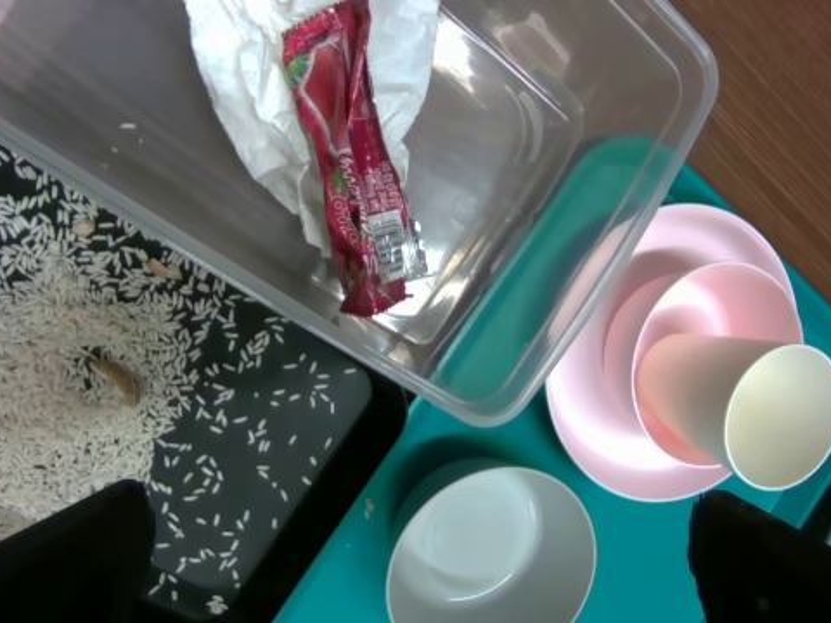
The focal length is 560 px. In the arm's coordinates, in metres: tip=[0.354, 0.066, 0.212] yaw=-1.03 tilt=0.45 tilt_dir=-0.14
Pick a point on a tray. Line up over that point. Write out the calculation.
Tray: at (643, 590)
Where the gripper would land: (305, 330)
Offset right in the picture ≈ 0.228 m
Offset up in the picture ≈ -0.189 m
Picture right, in the arm's axes = (cos(yaw), sin(yaw)) = (cos(-1.03), sin(-1.03)) = (0.515, -0.857)
Picture up, in the arm's axes = (-sin(yaw), cos(yaw)) = (0.857, 0.515)
Move = offset right × picture right + offset up × picture up = 0.228 × (0.515, -0.857) + (-0.189) × (0.857, 0.515) = (-0.045, -0.293) m
Goal = tip + move = (0.354, 0.066) + (-0.045, -0.293) = (0.309, -0.227) m
Length of the move = √((-0.045)² + (-0.293)²) = 0.296 m
Lined up to begin with (within 0.02 m)? 0.296 ≥ 0.02, so no
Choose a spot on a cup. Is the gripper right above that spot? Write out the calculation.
Cup: at (747, 395)
Where the gripper would land: (305, 330)
Offset right in the picture ≈ 0.204 m
Offset up in the picture ≈ -0.025 m
Picture right, in the arm's axes = (cos(yaw), sin(yaw)) = (cos(-1.03), sin(-1.03)) = (0.515, -0.857)
Picture up, in the arm's axes = (-sin(yaw), cos(yaw)) = (0.857, 0.515)
Move = offset right × picture right + offset up × picture up = 0.204 × (0.515, -0.857) + (-0.025) × (0.857, 0.515) = (0.084, -0.188) m
Goal = tip + move = (0.354, 0.066) + (0.084, -0.188) = (0.438, -0.122) m
Length of the move = √(0.084² + (-0.188)²) = 0.206 m
Lined up (within 0.02 m)? 0.206 ≥ 0.02, so no
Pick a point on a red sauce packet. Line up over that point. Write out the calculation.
Red sauce packet: at (374, 243)
Where the gripper would land: (305, 330)
Offset right in the picture ≈ 0.031 m
Offset up in the picture ≈ 0.047 m
Picture right, in the arm's axes = (cos(yaw), sin(yaw)) = (cos(-1.03), sin(-1.03)) = (0.515, -0.857)
Picture up, in the arm's axes = (-sin(yaw), cos(yaw)) = (0.857, 0.515)
Move = offset right × picture right + offset up × picture up = 0.031 × (0.515, -0.857) + 0.047 × (0.857, 0.515) = (0.056, -0.002) m
Goal = tip + move = (0.354, 0.066) + (0.056, -0.002) = (0.410, 0.064) m
Length of the move = √(0.056² + (-0.002)²) = 0.056 m
Lined up to begin with (within 0.02 m)? 0.056 ≥ 0.02, so no
